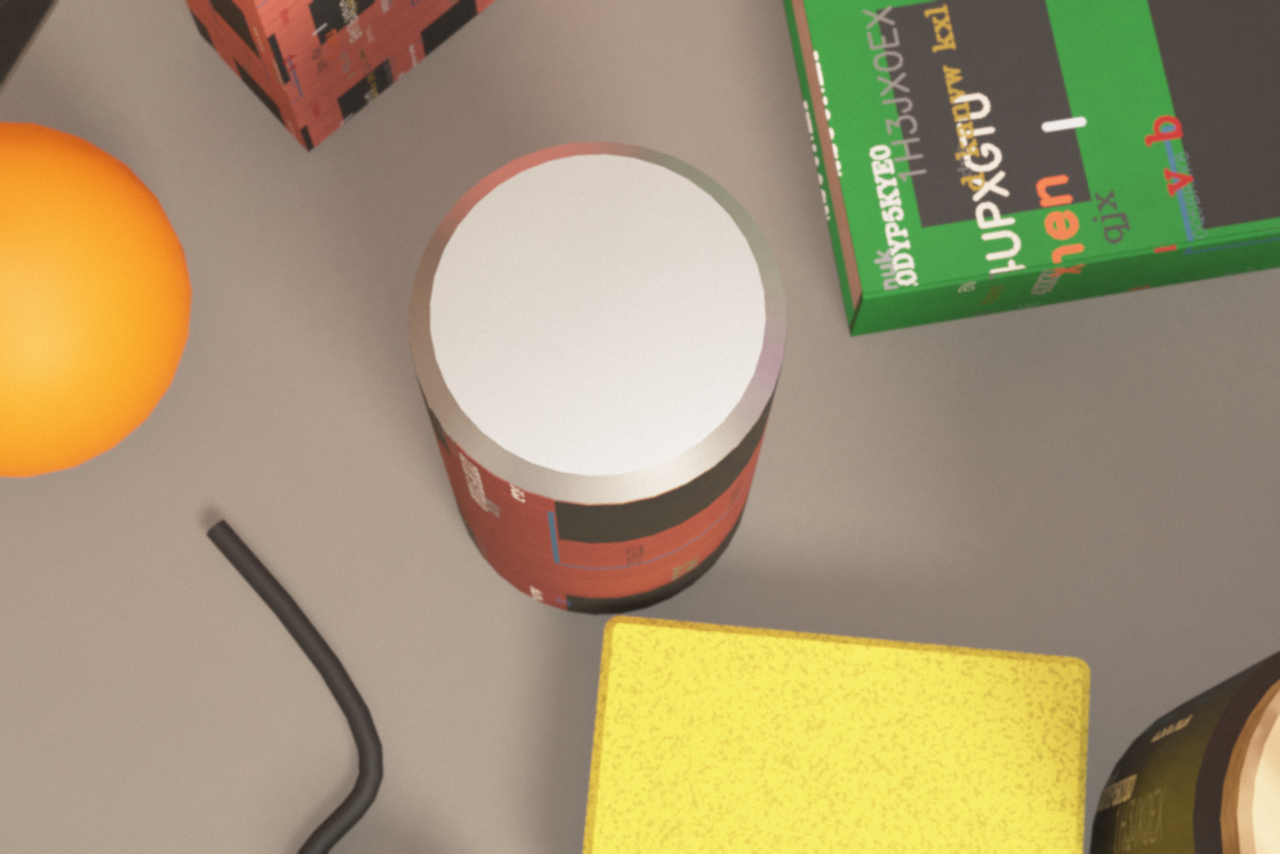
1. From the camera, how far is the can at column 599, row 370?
39 cm
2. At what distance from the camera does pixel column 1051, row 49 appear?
51 cm
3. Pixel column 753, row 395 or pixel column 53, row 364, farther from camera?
Pixel column 53, row 364
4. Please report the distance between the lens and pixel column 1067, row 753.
47 cm
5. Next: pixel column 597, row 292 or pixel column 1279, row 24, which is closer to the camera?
Pixel column 597, row 292
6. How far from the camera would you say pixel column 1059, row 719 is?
48 cm
